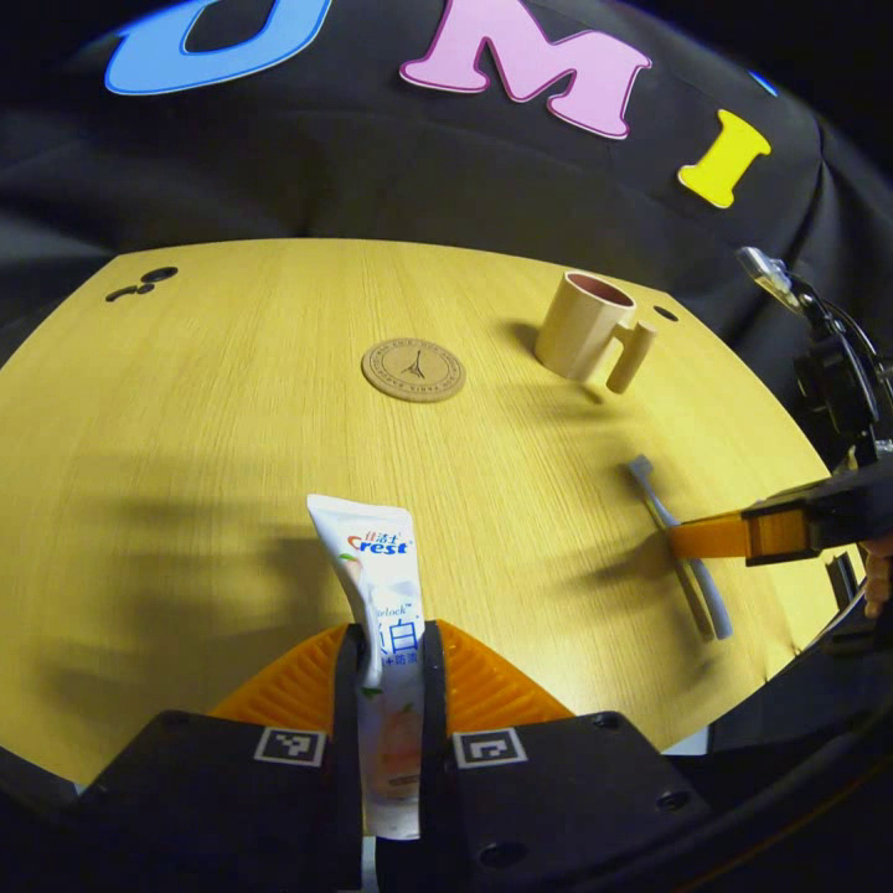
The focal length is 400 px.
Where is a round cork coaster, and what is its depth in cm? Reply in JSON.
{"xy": [411, 367], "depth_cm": 33.5}
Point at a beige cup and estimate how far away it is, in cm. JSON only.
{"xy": [587, 324], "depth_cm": 31.8}
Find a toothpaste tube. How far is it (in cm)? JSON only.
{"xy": [366, 531], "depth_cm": 14.1}
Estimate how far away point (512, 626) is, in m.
0.200
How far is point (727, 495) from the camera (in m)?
0.291
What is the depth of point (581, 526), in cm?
25.3
